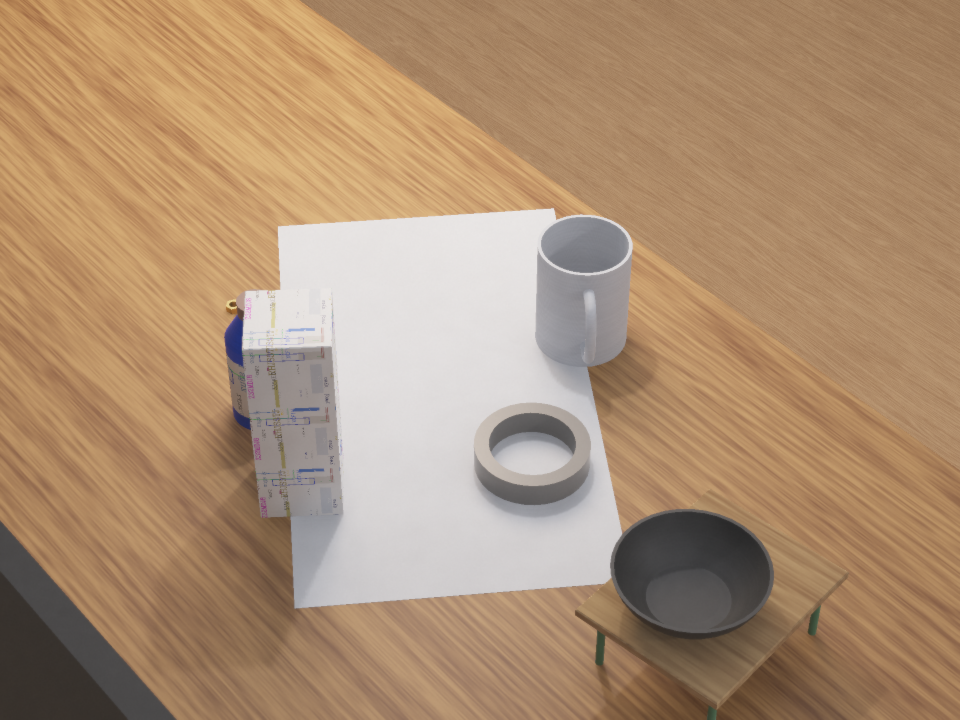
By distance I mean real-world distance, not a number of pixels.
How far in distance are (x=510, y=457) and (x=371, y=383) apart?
15.8 centimetres

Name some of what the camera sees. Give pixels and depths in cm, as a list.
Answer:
- mug (582,301): 175.3 cm

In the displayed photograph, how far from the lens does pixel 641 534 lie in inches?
59.99

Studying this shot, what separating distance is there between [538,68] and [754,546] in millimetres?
1912

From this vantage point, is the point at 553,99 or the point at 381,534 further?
the point at 553,99

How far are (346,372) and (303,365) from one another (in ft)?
0.826

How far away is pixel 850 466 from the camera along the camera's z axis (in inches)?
67.52

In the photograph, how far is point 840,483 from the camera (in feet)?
5.577

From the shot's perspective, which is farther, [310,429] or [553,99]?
[553,99]

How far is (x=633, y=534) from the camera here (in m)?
1.518

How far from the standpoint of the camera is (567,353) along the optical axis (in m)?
1.799

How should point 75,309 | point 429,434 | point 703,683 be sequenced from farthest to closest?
point 75,309, point 429,434, point 703,683

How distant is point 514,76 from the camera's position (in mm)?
3290

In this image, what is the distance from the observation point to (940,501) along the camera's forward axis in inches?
66.31

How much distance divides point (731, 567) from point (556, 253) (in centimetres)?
40.9

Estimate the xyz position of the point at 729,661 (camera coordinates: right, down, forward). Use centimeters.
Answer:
(18.7, 22.7, 146.9)

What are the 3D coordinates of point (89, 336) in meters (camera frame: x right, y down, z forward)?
(-0.367, -0.022, 1.839)

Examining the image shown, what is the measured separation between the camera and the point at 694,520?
1532 millimetres
